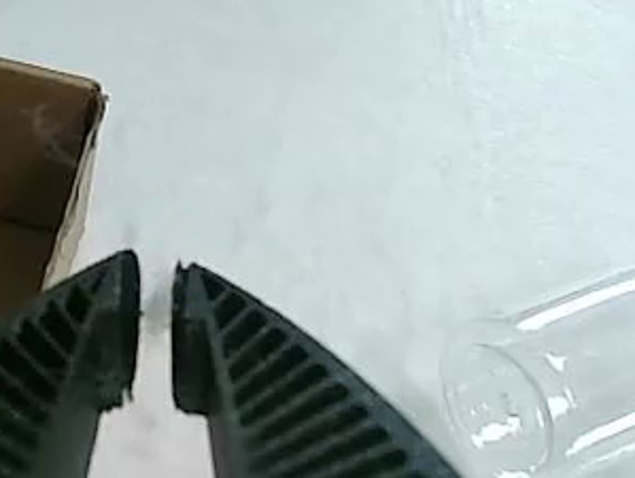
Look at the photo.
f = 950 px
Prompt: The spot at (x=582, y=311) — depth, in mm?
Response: 302 millimeters.

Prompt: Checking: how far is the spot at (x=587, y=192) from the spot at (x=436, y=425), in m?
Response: 0.126 meters.

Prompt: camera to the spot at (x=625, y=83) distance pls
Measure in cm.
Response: 40.4 centimeters.

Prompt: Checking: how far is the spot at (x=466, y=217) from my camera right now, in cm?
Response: 32.0 centimeters.

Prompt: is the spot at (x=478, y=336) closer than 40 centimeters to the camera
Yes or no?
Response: Yes.

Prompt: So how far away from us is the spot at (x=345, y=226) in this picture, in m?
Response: 0.303 meters.

